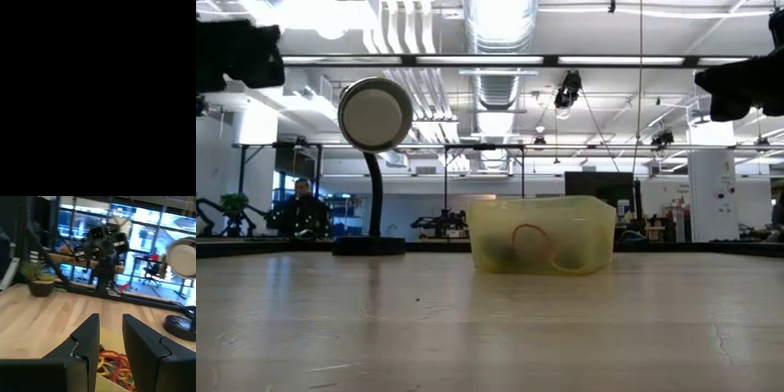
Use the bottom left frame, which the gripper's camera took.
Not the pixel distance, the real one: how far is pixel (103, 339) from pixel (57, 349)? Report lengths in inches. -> ~13.2 inches
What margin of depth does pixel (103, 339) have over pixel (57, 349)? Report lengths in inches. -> ~12.8 inches
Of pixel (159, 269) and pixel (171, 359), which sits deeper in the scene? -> pixel (159, 269)
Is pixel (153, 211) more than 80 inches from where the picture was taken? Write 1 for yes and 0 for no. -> 1
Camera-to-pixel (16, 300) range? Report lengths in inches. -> ~23.1 inches
